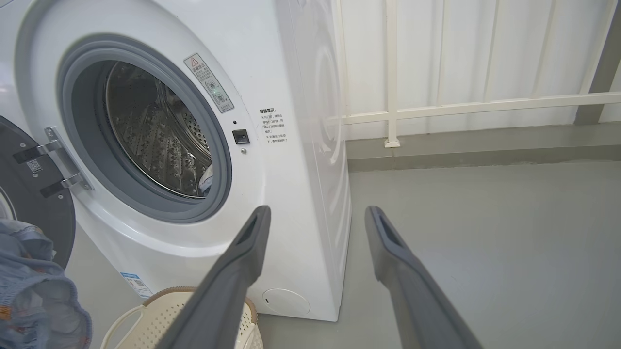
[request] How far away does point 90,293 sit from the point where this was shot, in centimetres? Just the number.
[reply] 72.6
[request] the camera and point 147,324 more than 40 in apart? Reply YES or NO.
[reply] NO
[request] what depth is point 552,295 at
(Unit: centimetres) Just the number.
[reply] 48.7
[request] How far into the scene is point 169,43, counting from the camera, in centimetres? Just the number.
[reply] 30.3
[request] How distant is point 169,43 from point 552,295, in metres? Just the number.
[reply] 0.846
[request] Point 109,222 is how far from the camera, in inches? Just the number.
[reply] 20.1
